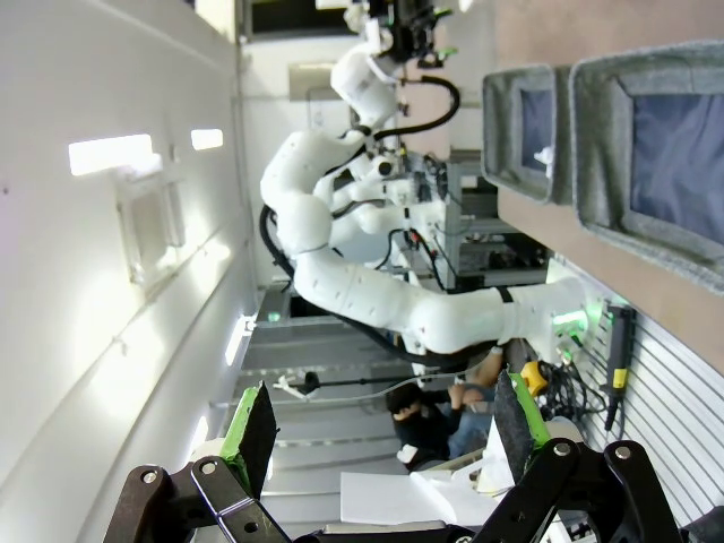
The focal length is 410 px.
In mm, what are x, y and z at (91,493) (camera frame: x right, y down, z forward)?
(-1342, 1044, 1561)

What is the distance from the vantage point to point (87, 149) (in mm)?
1905

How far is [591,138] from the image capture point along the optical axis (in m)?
0.461

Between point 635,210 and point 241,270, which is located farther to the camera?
point 241,270

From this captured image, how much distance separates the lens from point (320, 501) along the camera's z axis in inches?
137.67

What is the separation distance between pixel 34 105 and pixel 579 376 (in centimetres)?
236.7

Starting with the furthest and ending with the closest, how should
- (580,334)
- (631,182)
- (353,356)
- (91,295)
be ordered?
(353,356), (91,295), (580,334), (631,182)

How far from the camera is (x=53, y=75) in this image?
1.508 metres

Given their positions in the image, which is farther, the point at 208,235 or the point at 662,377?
the point at 208,235

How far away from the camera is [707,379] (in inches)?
17.90

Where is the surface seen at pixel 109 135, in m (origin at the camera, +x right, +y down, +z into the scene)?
(-1.565, -0.929, 2.135)

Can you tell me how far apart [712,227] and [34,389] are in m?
2.101

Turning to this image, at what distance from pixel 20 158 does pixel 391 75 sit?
1666 millimetres

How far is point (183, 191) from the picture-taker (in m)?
3.353

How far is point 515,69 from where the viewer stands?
2.027 ft

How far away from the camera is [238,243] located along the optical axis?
4.955m

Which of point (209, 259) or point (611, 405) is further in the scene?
point (209, 259)

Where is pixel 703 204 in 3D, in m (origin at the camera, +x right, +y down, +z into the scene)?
(0.372, -0.087, 0.332)

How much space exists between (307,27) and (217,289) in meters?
3.921

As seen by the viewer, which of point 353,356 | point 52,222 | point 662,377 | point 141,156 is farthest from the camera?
point 353,356

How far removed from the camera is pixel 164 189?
295.3 centimetres

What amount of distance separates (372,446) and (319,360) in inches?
46.74

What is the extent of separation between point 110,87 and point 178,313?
1742 mm
